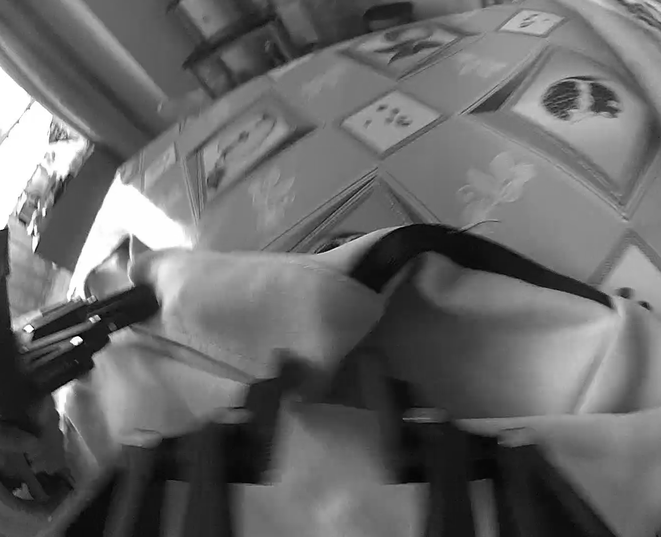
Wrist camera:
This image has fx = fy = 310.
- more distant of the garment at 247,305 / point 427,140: point 427,140
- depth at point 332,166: 0.21 m
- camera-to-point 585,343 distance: 0.08 m
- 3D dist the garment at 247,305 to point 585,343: 0.14 m
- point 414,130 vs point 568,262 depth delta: 0.09 m
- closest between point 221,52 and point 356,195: point 356,195
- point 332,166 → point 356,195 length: 0.04 m
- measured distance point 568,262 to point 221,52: 1.22 m
